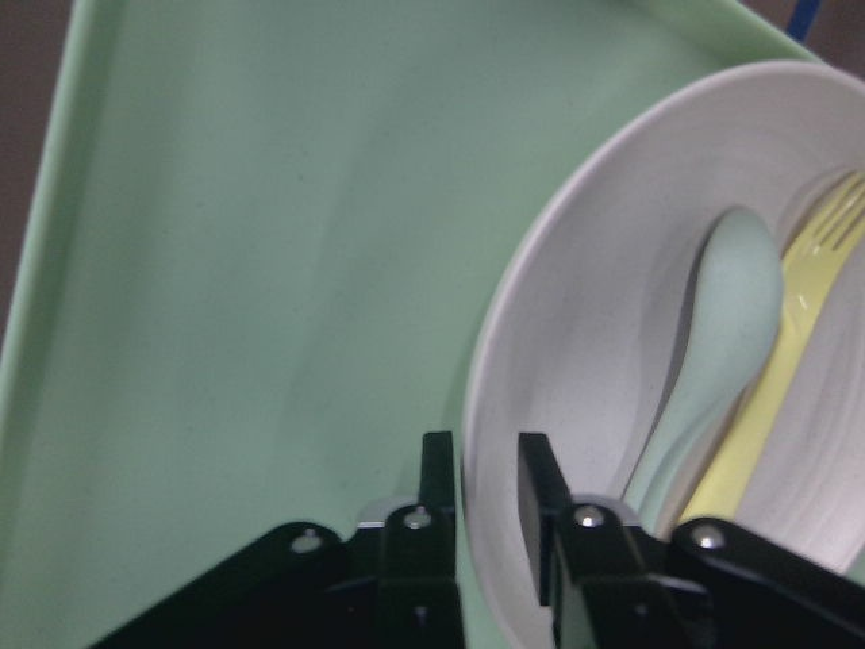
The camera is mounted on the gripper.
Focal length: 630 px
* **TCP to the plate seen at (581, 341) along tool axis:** 0.034 meters
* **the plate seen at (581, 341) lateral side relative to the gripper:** right
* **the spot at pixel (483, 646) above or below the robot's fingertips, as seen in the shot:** below
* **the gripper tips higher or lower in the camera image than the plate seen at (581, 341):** lower
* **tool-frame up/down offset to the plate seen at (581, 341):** 0.027 meters up
